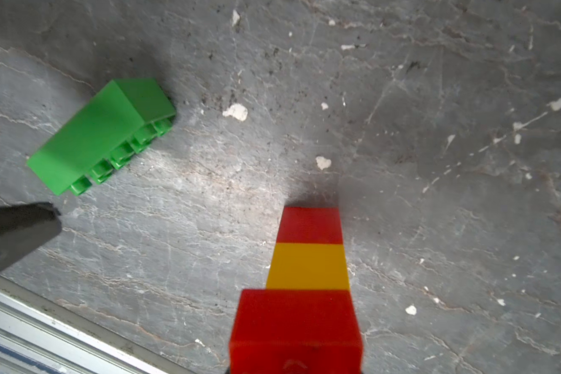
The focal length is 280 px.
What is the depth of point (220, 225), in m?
0.174
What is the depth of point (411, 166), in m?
0.151
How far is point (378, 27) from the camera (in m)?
0.127
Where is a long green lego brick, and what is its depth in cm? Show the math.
Pixel: (130, 112)
Opposite edges: (42, 181), (161, 89)
Size in pixels = √((161 − 42)² + (181 − 89)²) = 150 px
Actual size ≈ 6.9 cm
Distance from the camera = focal length × actual size / size in pixels = 280 × 6.9 / 150 = 12.9 cm
